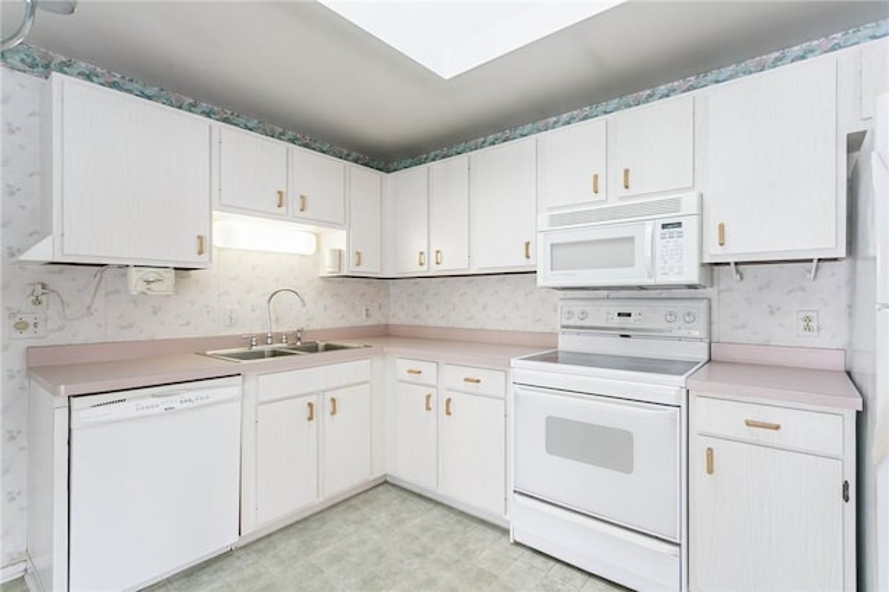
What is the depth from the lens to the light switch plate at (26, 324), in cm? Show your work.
Edges: (11, 326), (46, 326)
Real size parallel to the image plane ≈ 16.0 cm
Size in the image = 46 - 11 = 35 px
Focal length ≈ 440 px
Depth = focal length × real size / size in the image = 440 × 16.0 / 35 = 201.1 cm
